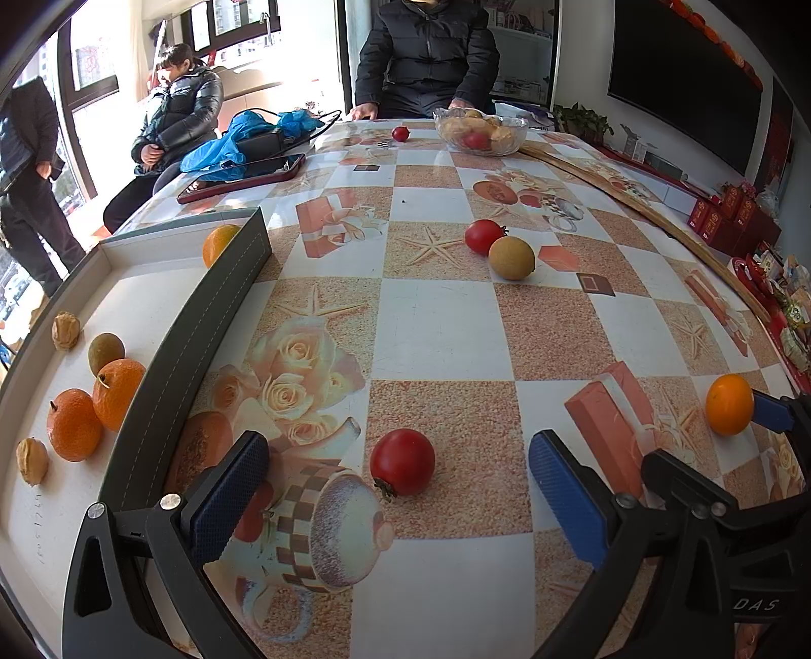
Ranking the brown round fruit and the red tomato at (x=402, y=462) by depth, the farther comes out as the brown round fruit.
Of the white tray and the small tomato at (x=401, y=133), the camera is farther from the small tomato.
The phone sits 30 centimetres from the camera.
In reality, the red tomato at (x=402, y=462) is 2 centimetres wide.
